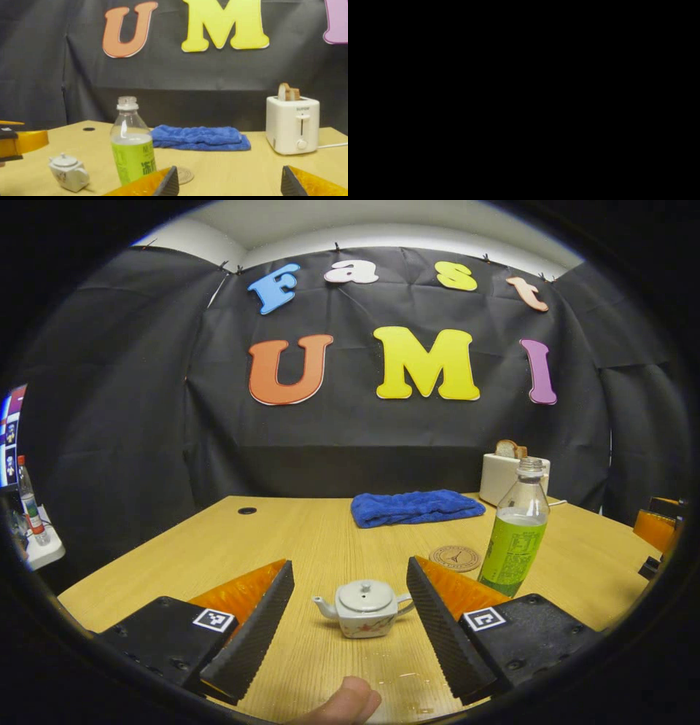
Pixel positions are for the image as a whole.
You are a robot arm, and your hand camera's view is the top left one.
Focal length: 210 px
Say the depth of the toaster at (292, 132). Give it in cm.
about 44.2 centimetres
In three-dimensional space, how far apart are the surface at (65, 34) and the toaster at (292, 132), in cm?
about 139.6 centimetres
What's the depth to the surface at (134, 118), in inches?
about 11.3 inches
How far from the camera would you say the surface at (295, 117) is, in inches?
about 17.1 inches
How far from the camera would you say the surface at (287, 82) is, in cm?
about 64.1 centimetres
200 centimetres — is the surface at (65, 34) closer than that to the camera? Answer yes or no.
yes
